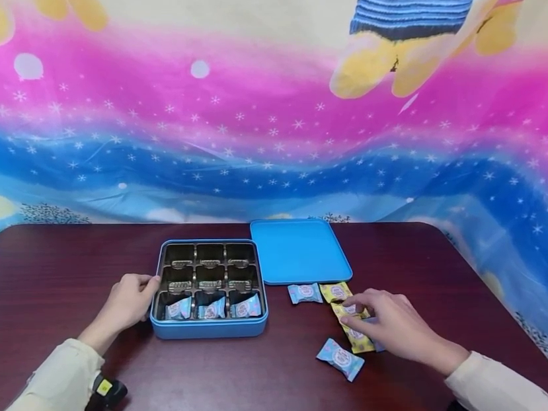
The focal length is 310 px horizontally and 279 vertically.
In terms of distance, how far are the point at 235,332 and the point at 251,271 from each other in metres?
0.12

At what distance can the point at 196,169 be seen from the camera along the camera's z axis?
557 millimetres

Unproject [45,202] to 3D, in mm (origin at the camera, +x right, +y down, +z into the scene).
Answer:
(-457, -5, 567)

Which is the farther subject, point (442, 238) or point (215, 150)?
point (442, 238)

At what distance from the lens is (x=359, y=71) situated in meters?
0.45

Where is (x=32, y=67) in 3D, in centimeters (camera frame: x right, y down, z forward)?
(-34.8, -22.3, 40.2)

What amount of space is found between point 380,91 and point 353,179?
25.3 cm

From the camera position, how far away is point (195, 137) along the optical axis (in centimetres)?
50.6

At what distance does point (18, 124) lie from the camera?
42.4 cm

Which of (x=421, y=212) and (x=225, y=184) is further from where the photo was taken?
(x=421, y=212)

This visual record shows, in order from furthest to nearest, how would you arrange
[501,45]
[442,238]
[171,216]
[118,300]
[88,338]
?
[442,238] → [171,216] → [501,45] → [118,300] → [88,338]

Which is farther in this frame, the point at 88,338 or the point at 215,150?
the point at 215,150

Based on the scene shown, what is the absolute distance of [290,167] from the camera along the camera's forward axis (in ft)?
1.89

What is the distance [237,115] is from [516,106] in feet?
1.66

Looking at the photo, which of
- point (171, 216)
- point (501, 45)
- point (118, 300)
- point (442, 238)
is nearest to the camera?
point (118, 300)

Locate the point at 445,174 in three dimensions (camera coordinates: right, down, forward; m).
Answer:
(0.351, -0.071, 0.701)

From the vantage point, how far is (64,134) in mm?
475

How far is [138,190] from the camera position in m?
0.61

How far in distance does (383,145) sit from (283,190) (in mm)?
225

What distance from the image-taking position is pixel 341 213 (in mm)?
756

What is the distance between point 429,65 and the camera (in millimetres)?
473

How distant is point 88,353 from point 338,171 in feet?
1.76

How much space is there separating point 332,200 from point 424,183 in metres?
0.19
